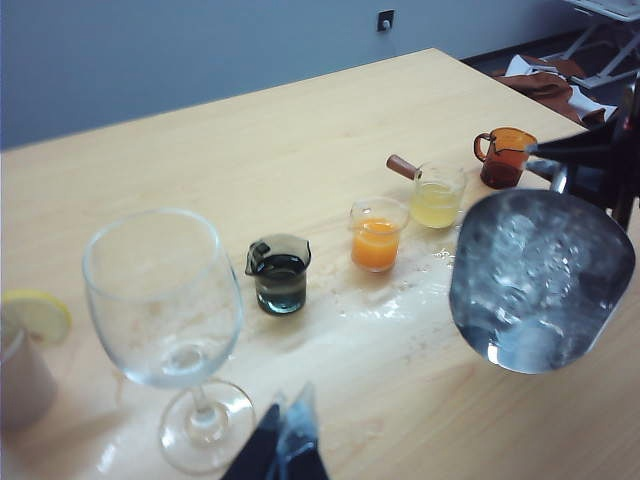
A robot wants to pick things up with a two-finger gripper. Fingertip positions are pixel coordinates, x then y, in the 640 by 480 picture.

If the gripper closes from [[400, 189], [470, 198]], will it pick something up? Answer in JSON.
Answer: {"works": true}

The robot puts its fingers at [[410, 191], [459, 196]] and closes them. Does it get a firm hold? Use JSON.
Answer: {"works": false, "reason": "finger_hits_object"}

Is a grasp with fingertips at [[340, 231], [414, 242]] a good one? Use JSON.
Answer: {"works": true}

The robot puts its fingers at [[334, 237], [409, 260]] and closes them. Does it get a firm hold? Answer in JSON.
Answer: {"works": true}

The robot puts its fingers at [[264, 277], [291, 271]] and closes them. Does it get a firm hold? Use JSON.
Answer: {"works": false, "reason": "too_narrow"}

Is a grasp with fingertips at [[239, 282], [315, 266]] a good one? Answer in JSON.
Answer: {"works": true}

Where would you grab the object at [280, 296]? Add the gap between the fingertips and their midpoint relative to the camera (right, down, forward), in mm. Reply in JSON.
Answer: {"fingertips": [[238, 274], [320, 274]], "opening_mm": 80, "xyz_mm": [-47, 33, 442]}

